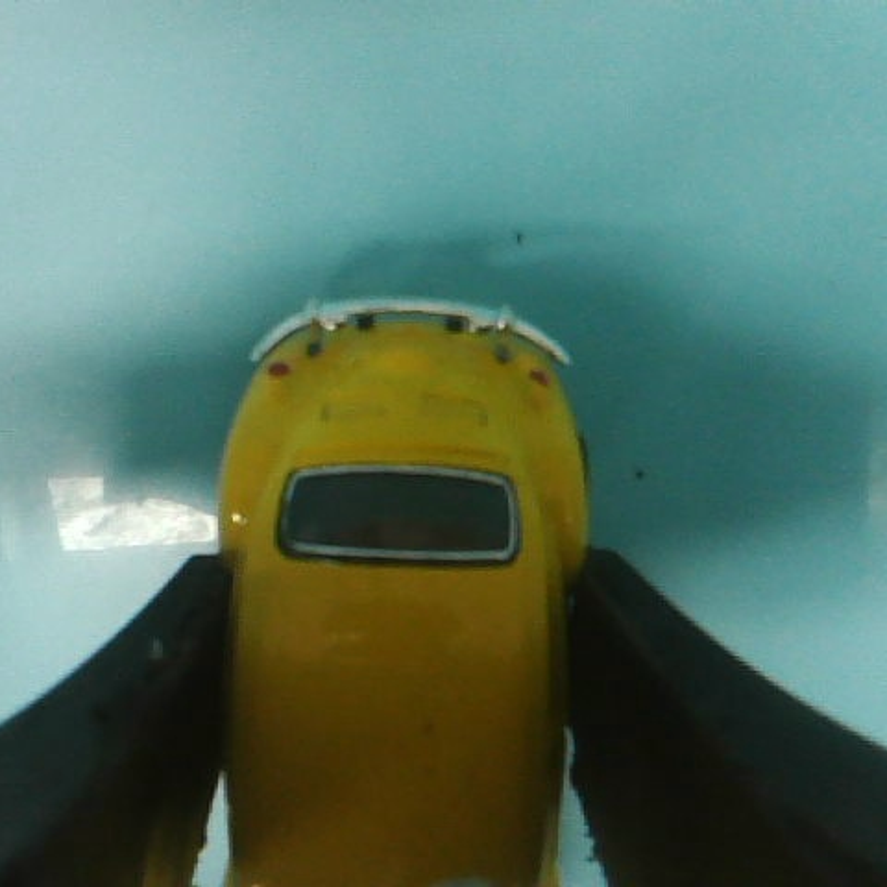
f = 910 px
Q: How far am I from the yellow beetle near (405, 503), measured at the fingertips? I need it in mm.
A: Distance is 24 mm.
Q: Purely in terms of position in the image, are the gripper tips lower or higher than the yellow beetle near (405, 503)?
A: The gripper tips are lower in the image.
